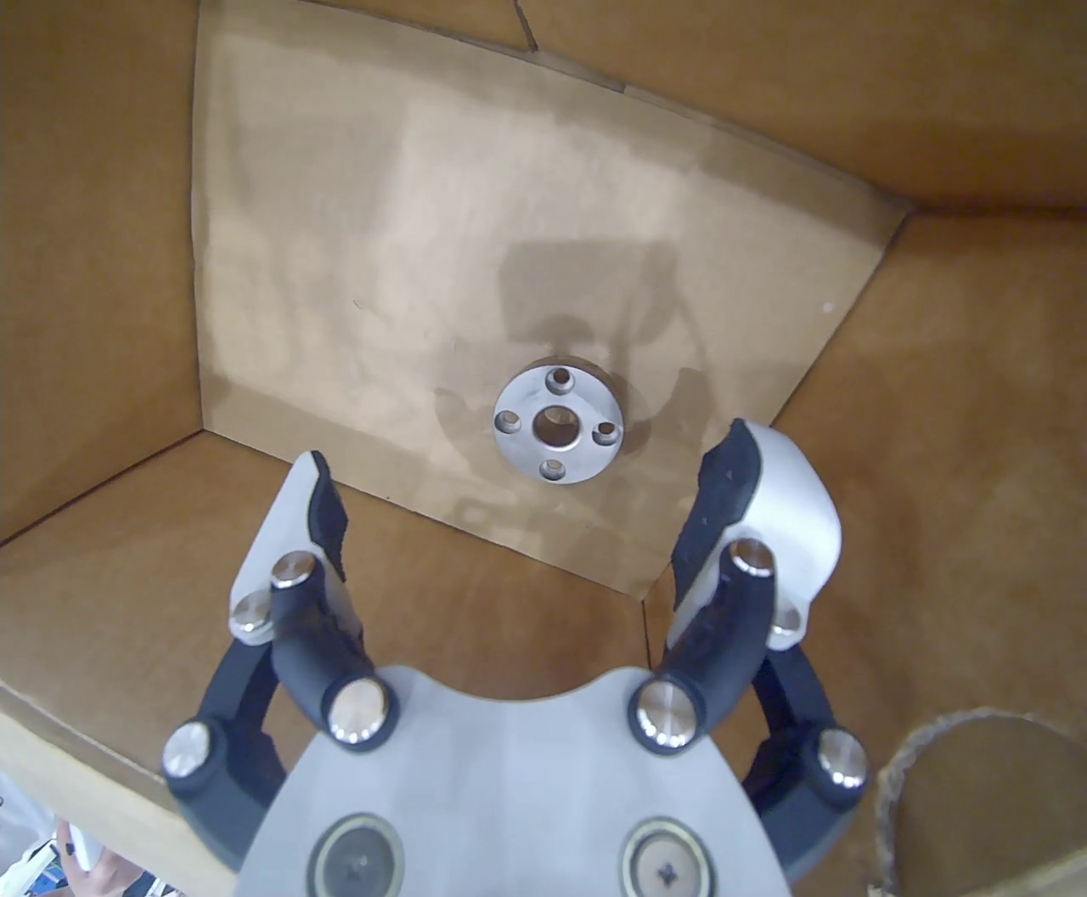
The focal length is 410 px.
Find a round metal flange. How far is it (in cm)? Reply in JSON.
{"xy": [557, 421], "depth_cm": 17.9}
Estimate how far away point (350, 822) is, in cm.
4.7
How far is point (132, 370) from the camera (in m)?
0.187
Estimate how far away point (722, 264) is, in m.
0.153
